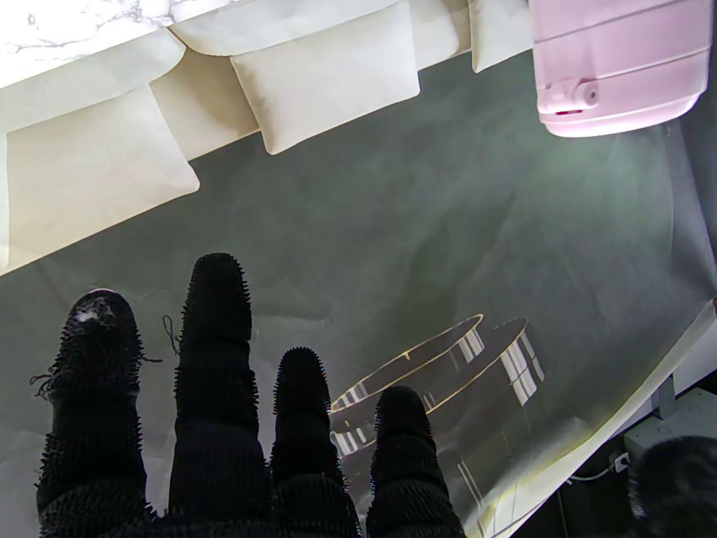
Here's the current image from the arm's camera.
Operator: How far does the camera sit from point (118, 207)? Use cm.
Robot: 50.2 cm
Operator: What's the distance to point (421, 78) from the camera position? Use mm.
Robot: 743 mm
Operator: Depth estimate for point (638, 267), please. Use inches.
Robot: 46.3 in
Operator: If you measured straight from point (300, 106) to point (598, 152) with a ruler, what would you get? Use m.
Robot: 0.747 m
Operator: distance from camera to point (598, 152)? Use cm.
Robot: 102.2 cm
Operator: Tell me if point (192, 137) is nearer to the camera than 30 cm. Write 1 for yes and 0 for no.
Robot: 0
